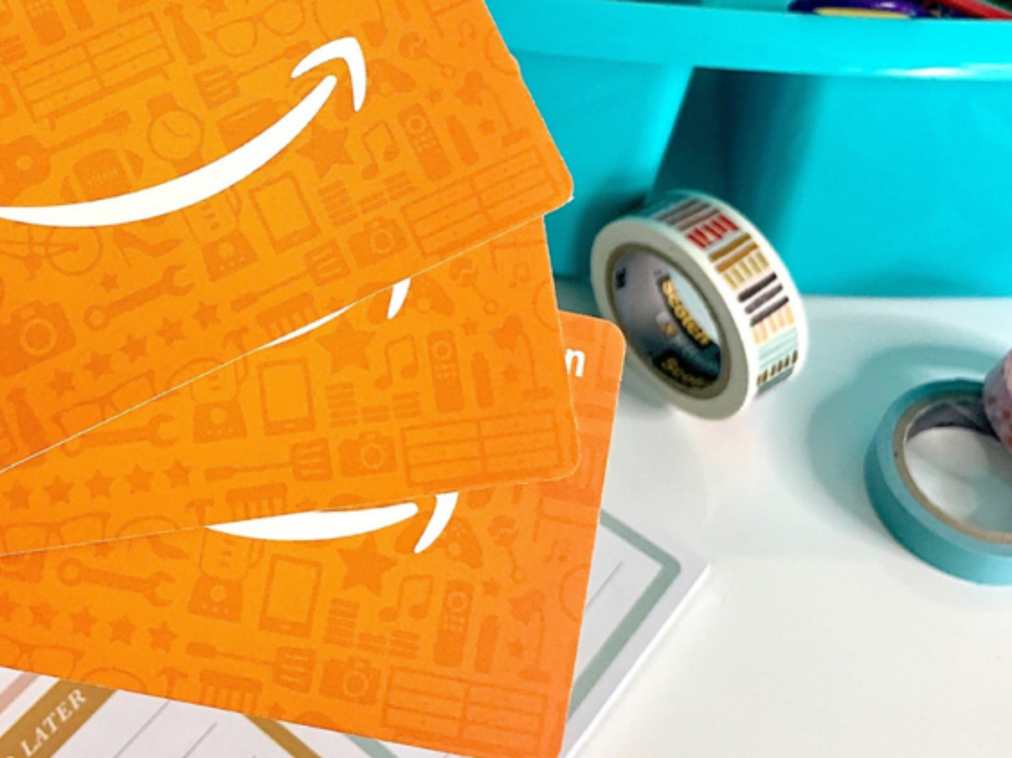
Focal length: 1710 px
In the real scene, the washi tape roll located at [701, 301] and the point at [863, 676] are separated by 81 mm, point to point.
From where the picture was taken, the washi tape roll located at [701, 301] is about 363 mm away.
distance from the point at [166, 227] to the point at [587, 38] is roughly 95 mm
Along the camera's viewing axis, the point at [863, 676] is 344 mm out.
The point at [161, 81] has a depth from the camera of 307 mm.
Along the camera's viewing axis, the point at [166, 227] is 304 mm out.
